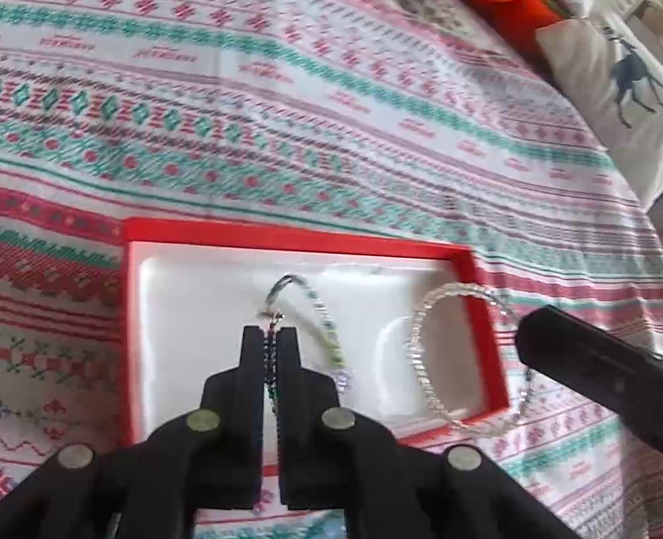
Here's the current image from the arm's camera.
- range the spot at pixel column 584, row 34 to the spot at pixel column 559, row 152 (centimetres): 43
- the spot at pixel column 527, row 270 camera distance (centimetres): 34
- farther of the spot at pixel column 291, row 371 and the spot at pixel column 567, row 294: spot at pixel column 567, row 294
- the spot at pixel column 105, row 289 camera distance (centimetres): 17
